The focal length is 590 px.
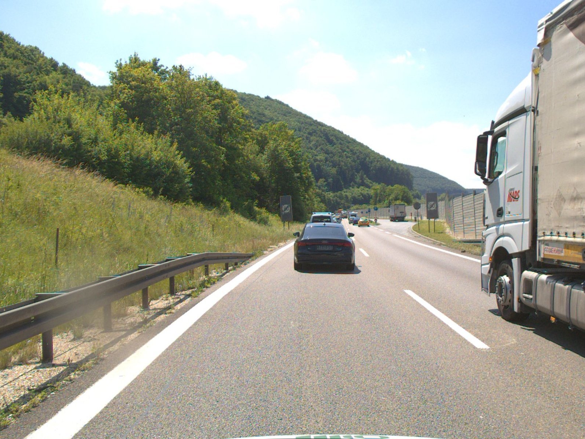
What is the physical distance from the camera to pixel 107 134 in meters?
42.5

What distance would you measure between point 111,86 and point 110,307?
51.1 metres

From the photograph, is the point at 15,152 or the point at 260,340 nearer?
the point at 260,340

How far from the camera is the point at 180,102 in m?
53.1

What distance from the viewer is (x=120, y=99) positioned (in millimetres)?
51503

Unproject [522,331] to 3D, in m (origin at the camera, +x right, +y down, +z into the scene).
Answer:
(3.21, 1.50, 8.17)

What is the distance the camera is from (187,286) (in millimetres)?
13204

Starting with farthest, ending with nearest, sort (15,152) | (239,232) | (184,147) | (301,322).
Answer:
(184,147), (239,232), (15,152), (301,322)

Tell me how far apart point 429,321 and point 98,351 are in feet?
16.3

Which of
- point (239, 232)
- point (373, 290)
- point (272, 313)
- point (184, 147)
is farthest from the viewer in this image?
point (184, 147)

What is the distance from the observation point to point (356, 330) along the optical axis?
8.31 m

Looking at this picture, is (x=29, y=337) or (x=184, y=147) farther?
(x=184, y=147)

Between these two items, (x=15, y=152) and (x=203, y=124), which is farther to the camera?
(x=203, y=124)

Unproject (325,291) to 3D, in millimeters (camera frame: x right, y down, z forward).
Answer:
(726, 1487, 12723)

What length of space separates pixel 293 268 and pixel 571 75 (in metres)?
12.5

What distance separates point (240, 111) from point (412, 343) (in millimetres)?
57994

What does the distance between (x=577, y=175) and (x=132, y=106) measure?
163 ft

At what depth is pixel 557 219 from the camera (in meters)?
7.30

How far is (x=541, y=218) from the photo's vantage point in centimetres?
801

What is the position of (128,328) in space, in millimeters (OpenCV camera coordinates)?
(-2320, 1471, 8427)

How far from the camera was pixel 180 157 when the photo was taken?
4546 centimetres

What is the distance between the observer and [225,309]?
10253mm

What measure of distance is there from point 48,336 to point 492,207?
7120mm
